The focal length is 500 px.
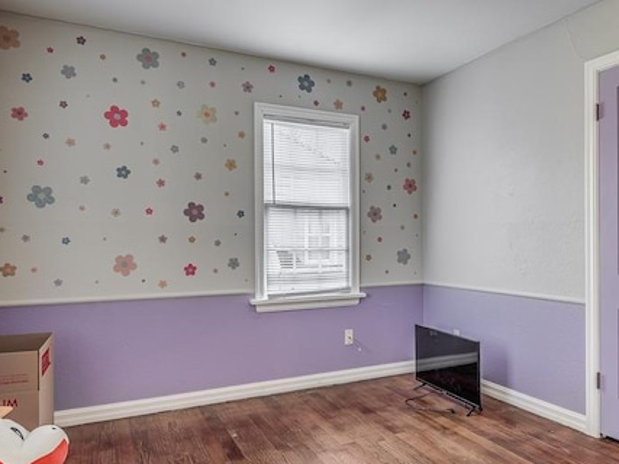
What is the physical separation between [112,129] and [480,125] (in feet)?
8.60

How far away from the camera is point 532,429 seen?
9.55 ft

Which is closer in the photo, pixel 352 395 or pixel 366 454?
pixel 366 454

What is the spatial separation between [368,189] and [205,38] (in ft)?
5.56

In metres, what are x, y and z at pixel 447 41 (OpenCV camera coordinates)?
(0.97, -1.34, 3.41)

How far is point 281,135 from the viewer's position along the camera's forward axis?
392cm

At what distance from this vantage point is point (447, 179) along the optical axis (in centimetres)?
406

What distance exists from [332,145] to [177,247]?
1468 millimetres

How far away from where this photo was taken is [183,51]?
3617 millimetres

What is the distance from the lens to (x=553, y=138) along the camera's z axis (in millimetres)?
3050

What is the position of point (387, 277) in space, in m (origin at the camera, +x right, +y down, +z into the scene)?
(0.69, 0.39, 4.25)

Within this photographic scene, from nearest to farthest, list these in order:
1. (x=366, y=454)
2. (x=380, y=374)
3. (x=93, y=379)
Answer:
(x=366, y=454) → (x=93, y=379) → (x=380, y=374)

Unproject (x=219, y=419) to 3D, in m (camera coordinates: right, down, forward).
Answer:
(-0.58, 1.23, 3.32)

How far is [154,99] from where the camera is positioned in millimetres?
3545

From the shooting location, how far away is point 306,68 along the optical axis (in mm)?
3975

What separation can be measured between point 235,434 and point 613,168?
2722mm

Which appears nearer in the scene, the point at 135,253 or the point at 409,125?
the point at 135,253

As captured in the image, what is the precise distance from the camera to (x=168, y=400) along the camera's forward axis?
3533mm

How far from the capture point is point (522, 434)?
9.37 feet

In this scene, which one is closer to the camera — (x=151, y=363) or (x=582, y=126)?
(x=582, y=126)

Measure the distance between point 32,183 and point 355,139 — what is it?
90.8 inches

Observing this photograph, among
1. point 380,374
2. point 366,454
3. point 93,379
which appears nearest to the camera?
point 366,454

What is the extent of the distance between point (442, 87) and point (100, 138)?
2.66 metres
